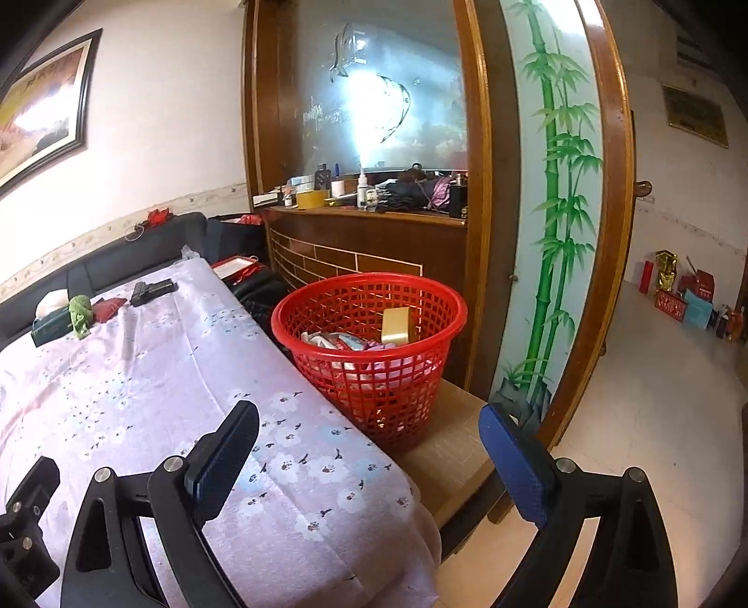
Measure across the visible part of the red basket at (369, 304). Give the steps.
Actual span ≈ 19.1 cm
Opposite edges: (272, 315), (441, 377)
Span in the image = sqrt((441 - 272)^2 + (377 - 315)^2) = 180 px
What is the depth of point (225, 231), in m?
1.25
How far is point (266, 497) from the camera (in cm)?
15.2
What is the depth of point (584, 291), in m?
0.47
